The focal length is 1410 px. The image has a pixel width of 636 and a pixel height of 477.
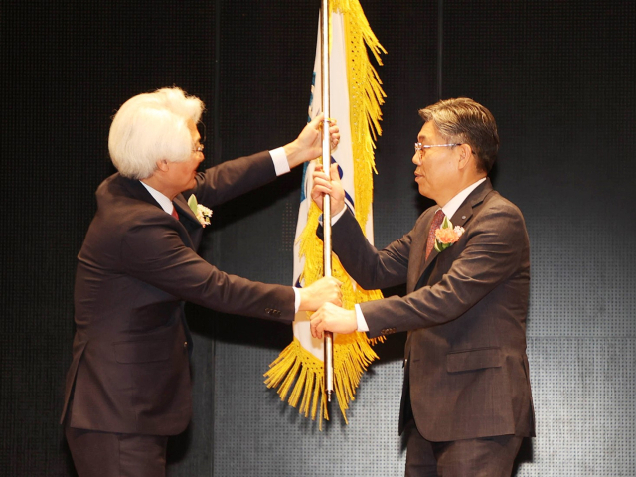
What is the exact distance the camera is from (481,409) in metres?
4.62

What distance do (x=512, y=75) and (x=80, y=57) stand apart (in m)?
2.38

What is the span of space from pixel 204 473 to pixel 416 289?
9.36ft

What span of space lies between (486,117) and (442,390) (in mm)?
1110

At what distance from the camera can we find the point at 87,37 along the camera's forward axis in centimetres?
780

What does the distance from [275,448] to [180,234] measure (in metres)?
2.86

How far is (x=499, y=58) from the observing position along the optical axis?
7648mm

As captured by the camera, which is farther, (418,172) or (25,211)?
(25,211)

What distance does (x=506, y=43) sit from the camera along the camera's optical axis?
25.1 feet

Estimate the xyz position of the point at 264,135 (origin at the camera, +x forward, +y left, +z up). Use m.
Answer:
(7.71, 0.29, 0.56)

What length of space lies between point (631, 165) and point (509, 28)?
100cm

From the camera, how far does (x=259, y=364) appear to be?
7687 millimetres

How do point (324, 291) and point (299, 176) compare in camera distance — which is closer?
point (324, 291)

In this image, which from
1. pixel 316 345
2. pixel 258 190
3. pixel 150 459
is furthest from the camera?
pixel 258 190

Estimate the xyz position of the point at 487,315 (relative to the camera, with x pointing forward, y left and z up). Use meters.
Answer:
(4.82, -0.58, -0.26)

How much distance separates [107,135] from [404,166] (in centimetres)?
166

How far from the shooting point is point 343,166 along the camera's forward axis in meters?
6.45

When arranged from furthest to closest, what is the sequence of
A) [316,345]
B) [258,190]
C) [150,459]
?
1. [258,190]
2. [316,345]
3. [150,459]

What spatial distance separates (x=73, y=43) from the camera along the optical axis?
781 centimetres

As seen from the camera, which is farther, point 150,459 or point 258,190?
point 258,190

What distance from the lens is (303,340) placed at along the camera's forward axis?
6.63m

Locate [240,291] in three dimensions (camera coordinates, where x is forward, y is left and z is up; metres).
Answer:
(5.06, 0.28, -0.19)

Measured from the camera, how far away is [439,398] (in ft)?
15.6
